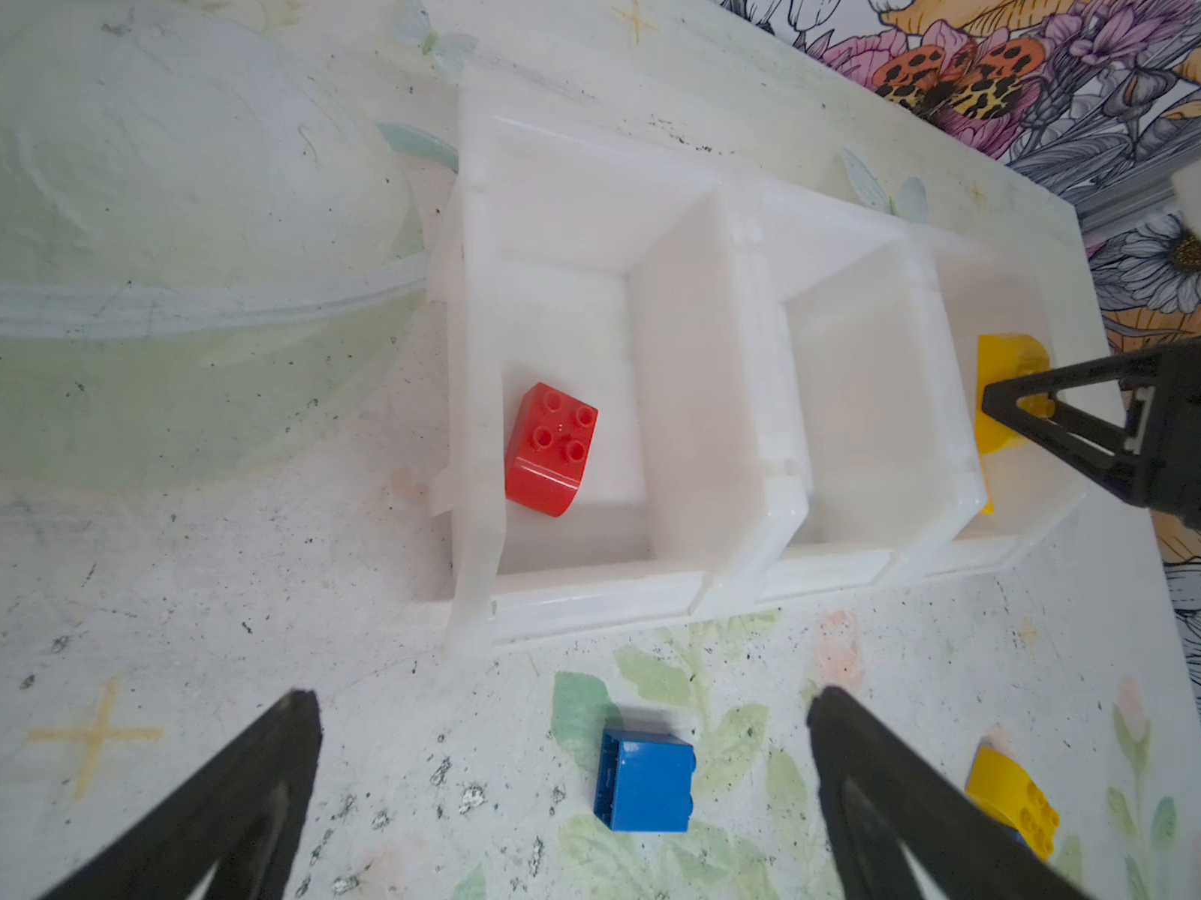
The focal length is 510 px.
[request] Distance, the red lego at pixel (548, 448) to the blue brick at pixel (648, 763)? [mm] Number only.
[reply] 130
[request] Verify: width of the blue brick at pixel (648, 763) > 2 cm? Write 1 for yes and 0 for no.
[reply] 1
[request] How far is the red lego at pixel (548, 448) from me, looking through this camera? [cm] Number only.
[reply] 21.1
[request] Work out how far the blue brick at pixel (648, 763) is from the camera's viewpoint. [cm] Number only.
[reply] 21.1
